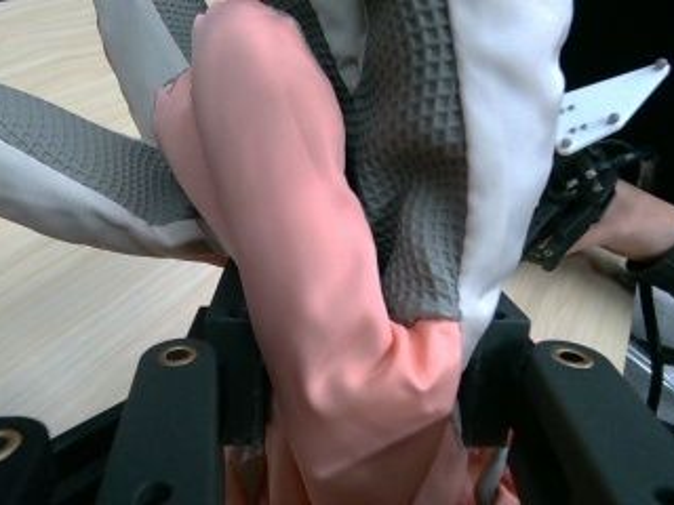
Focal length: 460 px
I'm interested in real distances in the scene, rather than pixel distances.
**Question:** Can you measure the point at (106, 120) to the point at (293, 148)?
**Answer:** Best guess: 33.5 cm.

**Question:** Can you measure the point at (15, 369) to the point at (613, 257)?
**Answer:** Best guess: 52.4 cm.

**Question:** Can you measure the point at (464, 205) to the point at (533, 276)?
**Answer:** Best guess: 38.9 cm.

**Question:** What's the z-distance of the point at (464, 205) from the camera?
**Answer:** Looks like 6.8 cm.

**Question:** Answer this for the image: the point at (15, 369) closer to the camera than the point at (613, 257)? (yes/no)
**Answer:** Yes

**Question:** Say the depth of the point at (119, 327).
**Answer:** Depth: 25.2 cm.

**Question:** I need to know if the point at (293, 148) is closer than 5 cm to the camera. (yes/no)
**Answer:** No

**Question:** closer to camera: the point at (533, 276) or the point at (106, 120)?
**Answer:** The closer one is the point at (106, 120).

